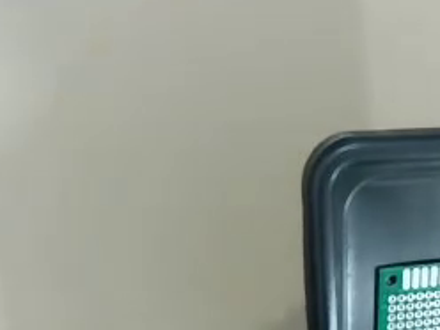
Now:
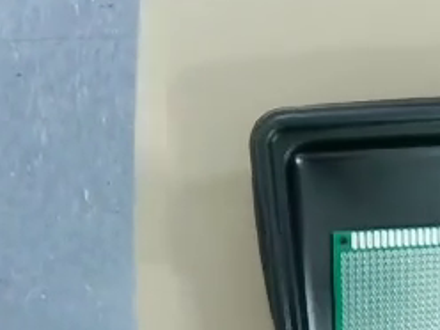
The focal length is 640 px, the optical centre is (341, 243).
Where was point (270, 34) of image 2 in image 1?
out of view
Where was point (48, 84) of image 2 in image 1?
out of view
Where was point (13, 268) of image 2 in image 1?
out of view
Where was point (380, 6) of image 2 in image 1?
out of view
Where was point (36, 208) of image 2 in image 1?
out of view
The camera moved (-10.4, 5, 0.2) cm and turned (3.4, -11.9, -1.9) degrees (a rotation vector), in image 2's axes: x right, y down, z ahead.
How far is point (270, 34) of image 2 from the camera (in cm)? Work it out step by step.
Match in image 1: out of view, so can't triangulate
Depth ≈ 19.6 cm
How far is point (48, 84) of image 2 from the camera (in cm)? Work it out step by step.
Match in image 1: out of view, so can't triangulate
Depth ≈ 95.9 cm
